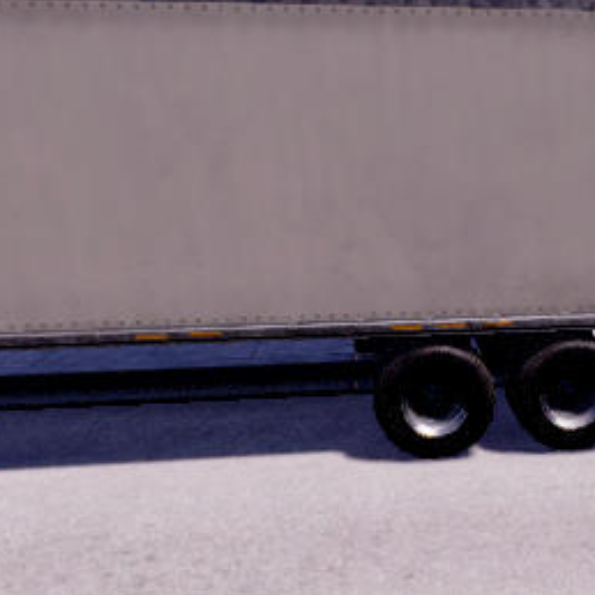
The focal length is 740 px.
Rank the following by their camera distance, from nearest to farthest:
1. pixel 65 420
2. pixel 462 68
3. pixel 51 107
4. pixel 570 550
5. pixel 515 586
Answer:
pixel 515 586, pixel 570 550, pixel 462 68, pixel 51 107, pixel 65 420

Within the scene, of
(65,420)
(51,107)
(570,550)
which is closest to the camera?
(570,550)

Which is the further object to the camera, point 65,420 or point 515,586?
point 65,420

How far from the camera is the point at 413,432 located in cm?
650

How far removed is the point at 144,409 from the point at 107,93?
369 cm

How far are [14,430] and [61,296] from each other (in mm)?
2420

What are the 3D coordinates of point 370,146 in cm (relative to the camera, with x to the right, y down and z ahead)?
(63, -121, 602)

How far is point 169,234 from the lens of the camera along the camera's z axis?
249 inches

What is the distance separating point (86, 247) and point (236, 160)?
1377 millimetres

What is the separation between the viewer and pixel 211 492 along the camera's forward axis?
642 centimetres

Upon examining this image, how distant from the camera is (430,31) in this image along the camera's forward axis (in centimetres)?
580

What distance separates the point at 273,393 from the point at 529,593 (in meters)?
4.54

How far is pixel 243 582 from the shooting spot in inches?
198

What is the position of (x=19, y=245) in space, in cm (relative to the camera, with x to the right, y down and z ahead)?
(-206, -39, 646)

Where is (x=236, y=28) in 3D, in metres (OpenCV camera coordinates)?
(-0.39, -2.02, 5.95)

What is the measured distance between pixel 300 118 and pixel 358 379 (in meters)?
3.73

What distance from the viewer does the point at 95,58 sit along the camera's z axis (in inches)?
240

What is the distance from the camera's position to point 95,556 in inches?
221

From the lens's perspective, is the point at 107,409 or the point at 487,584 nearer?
the point at 487,584

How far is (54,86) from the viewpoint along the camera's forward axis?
6.17 metres

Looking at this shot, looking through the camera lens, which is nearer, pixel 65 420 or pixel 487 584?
pixel 487 584

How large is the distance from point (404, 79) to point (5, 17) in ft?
9.58

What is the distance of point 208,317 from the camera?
254 inches
